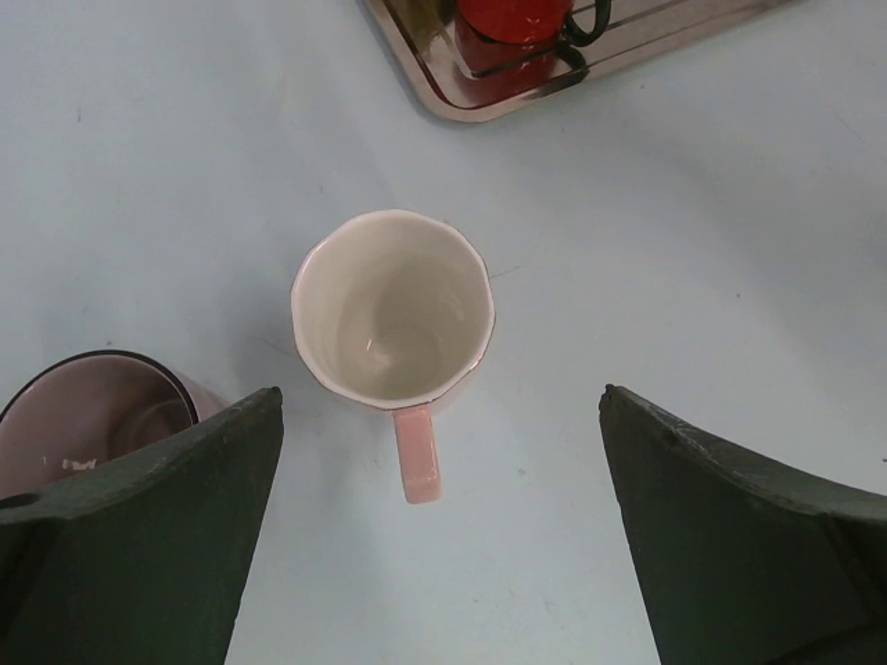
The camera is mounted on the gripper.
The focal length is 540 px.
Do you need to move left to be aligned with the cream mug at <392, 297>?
yes
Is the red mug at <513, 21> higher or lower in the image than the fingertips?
higher
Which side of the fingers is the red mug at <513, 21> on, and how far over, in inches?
right by 1.9 in
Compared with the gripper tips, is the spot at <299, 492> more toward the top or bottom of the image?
bottom
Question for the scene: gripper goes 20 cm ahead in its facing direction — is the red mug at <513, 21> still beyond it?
yes
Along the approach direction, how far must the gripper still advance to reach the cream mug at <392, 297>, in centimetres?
roughly 12.0 cm
